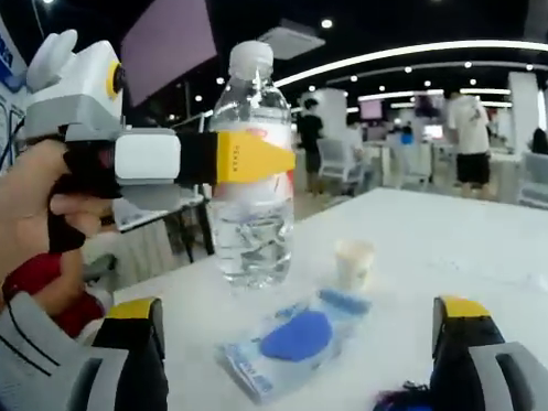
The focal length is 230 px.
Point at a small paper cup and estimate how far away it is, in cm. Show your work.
Position in the image: (353, 256)
Edge pixels: (337, 266), (371, 266)
Size in pixels = 371 - 337 = 34 px
Actual size: about 5.9 cm
Distance = focal length * actual size / size in pixels = 230 * 5.9 / 34 = 39.9 cm
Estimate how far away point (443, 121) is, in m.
2.638
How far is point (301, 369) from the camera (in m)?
0.238
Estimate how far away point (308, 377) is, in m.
0.229
